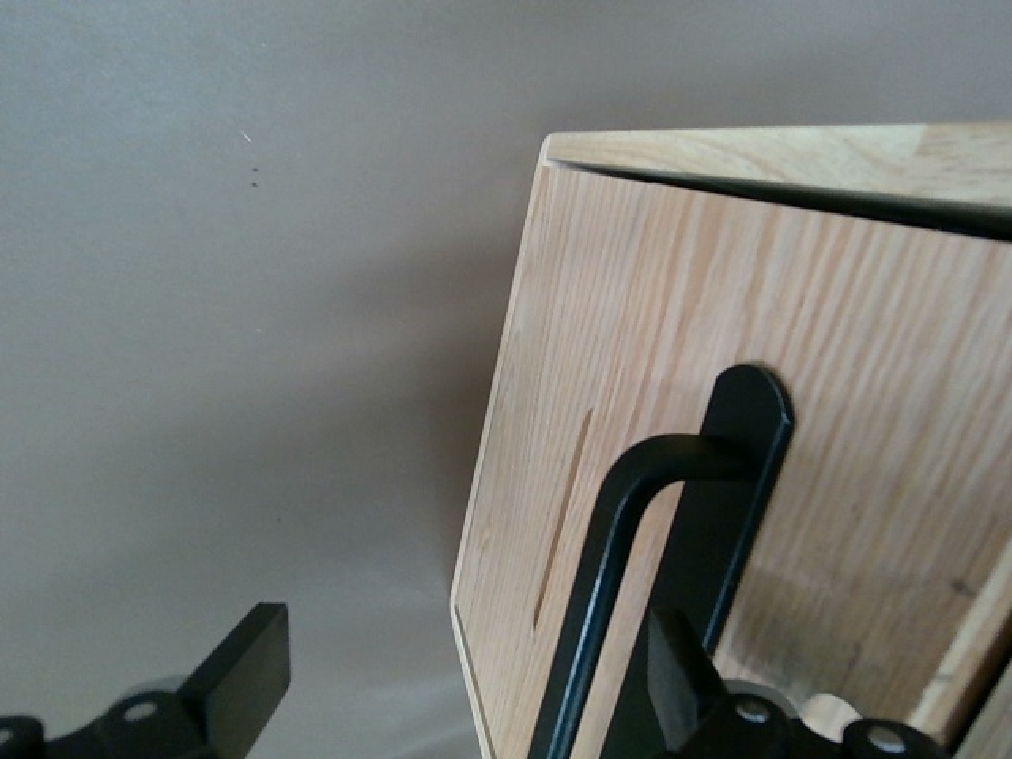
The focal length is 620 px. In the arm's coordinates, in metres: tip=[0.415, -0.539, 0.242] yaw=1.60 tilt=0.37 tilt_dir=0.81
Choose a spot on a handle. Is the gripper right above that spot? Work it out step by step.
Handle: pixel (611, 585)
Spot straight below the gripper: (385, 322)
Offset right in the picture ≈ 0.032 m
Offset up in the picture ≈ 0.009 m, after correcting for the viewing angle (in raw pixels, the point is below the landing spot)
Picture right, in the arm's axes = (cos(yaw), sin(yaw)) = (cos(1.60), sin(1.60)) = (-0.029, 1.000)
Picture up, in the arm's axes = (-sin(yaw), cos(yaw)) = (-1.000, -0.029)
Move = offset right × picture right + offset up × picture up = 0.032 × (-0.029, 1.000) + 0.009 × (-1.000, -0.029) = (-0.010, 0.032) m
New position = tip + move = (0.415, -0.539) + (-0.010, 0.032) = (0.405, -0.507) m
Distance to move = √((-0.010)² + 0.032²) = 0.034 m
Lined up (within 0.02 m)? 0.034 ≥ 0.02, so no
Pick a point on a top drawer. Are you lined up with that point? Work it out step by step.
Top drawer: pixel (823, 411)
Spot straight below the gripper: (385, 322)
Offset right in the picture ≈ 0.074 m
Offset up in the picture ≈ 0.055 m, after correcting for the viewing angle (in raw pixels, the point is below the landing spot)
Picture right, in the arm's axes = (cos(yaw), sin(yaw)) = (cos(1.60), sin(1.60)) = (-0.029, 1.000)
Picture up, in the arm's axes = (-sin(yaw), cos(yaw)) = (-1.000, -0.029)
Move = offset right × picture right + offset up × picture up = 0.074 × (-0.029, 1.000) + 0.055 × (-1.000, -0.029) = (-0.057, 0.072) m
New position = tip + move = (0.415, -0.539) + (-0.057, 0.072) = (0.358, -0.467) m
Distance to move = √((-0.057)² + 0.072²) = 0.092 m
Lined up (within 0.02 m)? 0.092 ≥ 0.02, so no
